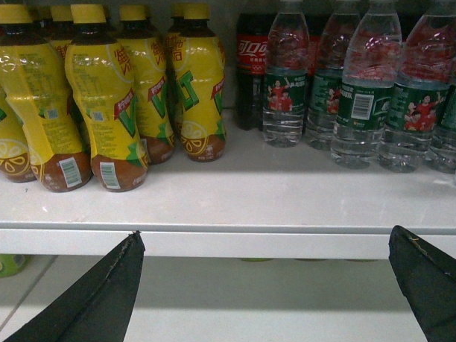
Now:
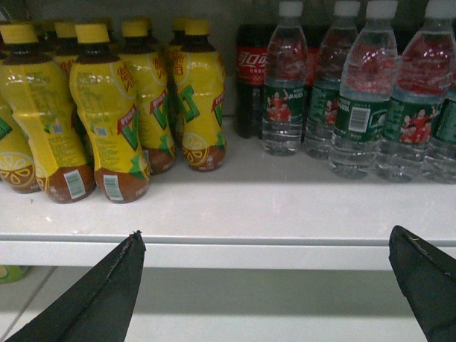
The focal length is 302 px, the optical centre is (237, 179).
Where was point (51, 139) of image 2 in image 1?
[46, 125]
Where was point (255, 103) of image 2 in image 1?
[255, 93]
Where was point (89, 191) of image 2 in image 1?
[85, 180]
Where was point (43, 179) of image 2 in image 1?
[38, 166]
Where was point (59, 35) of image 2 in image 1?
[55, 19]
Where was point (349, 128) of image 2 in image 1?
[352, 116]
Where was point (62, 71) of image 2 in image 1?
[57, 55]
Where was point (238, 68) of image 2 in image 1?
[238, 58]
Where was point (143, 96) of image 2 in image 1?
[141, 82]
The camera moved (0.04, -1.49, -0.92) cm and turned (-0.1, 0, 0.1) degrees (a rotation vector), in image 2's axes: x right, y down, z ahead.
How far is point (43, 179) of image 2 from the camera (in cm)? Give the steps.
Match in image 1: (38, 166)
Lens distortion: small
Without the rotation = (38, 166) rotated by (0.1, 0, -0.1) degrees = (38, 166)
Parallax in y = 166 - 179 = -13 px
Pixels from centre = 166 - 179 = -13 px
Depth = (focal length * move down - pixels from centre * move ahead) / parallax = (302 * (-1.49) - (-13) * (-0.92)) / (-13) = (-449.98 - 11.96) / (-13) = -461.94 / (-13) = 35.5 cm
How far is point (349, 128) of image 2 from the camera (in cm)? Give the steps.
Match in image 1: (352, 116)
Lens distortion: small
Without the rotation = (352, 116) rotated by (0.1, 0, -0.1) degrees = (352, 115)
Parallax in y = 115 - 128 = -13 px
Pixels from centre = 115 - 179 = -64 px
Depth = (focal length * move down - pixels from centre * move ahead) / parallax = (302 * (-1.49) - (-64) * (-0.92)) / (-13) = (-449.98 - 58.88) / (-13) = -508.86 / (-13) = 39.1 cm
